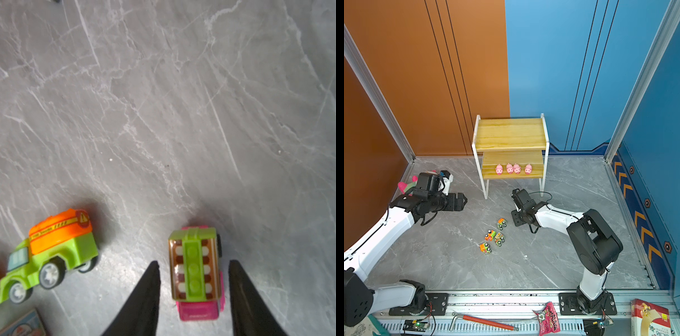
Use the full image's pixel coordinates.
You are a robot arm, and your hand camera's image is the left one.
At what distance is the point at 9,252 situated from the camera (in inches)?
5.97

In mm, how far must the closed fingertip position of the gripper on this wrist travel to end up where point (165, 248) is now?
38

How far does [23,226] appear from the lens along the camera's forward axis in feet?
0.494

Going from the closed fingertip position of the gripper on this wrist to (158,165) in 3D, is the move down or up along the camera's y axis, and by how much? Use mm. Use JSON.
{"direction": "up", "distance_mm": 51}

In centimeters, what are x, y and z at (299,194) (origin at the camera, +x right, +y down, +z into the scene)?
(8.7, 1.6, 11.3)

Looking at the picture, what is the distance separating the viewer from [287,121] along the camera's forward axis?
4.56 inches

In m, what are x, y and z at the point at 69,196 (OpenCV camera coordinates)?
(-0.068, 0.018, 0.144)

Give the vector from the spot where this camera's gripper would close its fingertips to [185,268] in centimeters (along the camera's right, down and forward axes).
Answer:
(-0.5, -0.2, 0.0)

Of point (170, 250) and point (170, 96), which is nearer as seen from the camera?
point (170, 250)

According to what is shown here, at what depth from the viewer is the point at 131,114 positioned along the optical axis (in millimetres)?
137

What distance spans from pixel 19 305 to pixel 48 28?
0.186 meters

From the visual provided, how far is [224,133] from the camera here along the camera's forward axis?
12.4cm

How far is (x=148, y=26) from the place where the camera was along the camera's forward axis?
0.449ft

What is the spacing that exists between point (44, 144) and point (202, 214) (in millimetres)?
122

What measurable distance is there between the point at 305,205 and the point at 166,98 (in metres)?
0.115

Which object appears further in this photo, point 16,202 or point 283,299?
point 16,202

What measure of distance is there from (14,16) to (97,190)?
139 mm

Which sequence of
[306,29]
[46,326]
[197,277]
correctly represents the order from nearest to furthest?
[197,277] → [306,29] → [46,326]

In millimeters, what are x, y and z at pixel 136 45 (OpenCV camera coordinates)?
(-22, -82, 138)

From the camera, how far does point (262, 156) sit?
118 mm

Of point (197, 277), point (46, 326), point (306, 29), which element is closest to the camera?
point (197, 277)

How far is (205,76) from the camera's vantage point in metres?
0.128

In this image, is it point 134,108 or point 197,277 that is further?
point 134,108

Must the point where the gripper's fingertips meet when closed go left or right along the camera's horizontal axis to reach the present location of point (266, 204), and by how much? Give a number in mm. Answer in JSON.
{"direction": "right", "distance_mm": 51}

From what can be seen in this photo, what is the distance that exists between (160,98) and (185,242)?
0.090m

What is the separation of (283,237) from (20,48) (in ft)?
0.742

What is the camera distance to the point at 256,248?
11.8cm
